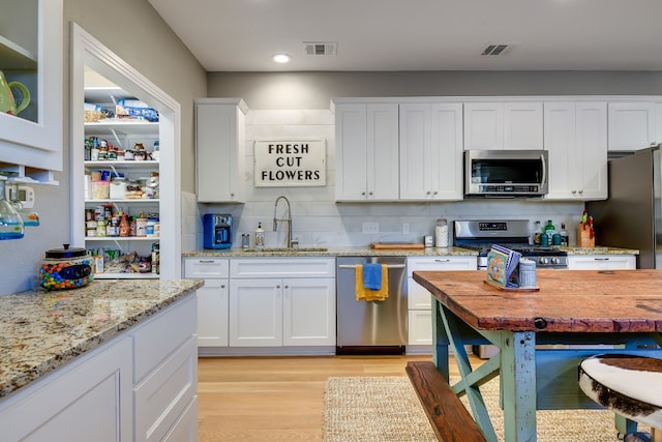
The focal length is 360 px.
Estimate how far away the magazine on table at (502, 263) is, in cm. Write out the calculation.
Endpoints: (503, 246), (503, 287)
Real span ≈ 16.3 cm
Apparent span = 287 − 246 = 41 px
Depth = focal length × real span ÷ apparent span = 360 × 16.3 ÷ 41 = 143.1 cm
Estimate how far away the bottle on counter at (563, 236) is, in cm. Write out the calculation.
Endpoints: (562, 222), (566, 246)
Real span ≈ 24.7 cm
Apparent span = √((566 − 562)² + (246 − 222)²) = 24 px
Depth = focal length × real span ÷ apparent span = 360 × 24.7 ÷ 24 = 370.5 cm
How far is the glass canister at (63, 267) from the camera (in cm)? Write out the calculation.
Endpoints: (39, 271), (92, 271)
Real span ≈ 21.5 cm
Apparent span = 92 − 39 = 53 px
Depth = focal length × real span ÷ apparent span = 360 × 21.5 ÷ 53 = 146.0 cm
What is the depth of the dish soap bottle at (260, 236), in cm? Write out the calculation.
Endpoints: (259, 221), (259, 248)
Real span ≈ 26.7 cm
Apparent span = 248 − 221 = 27 px
Depth = focal length × real span ÷ apparent span = 360 × 26.7 ÷ 27 = 356.0 cm
